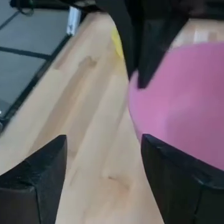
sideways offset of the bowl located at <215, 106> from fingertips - right by 11 cm
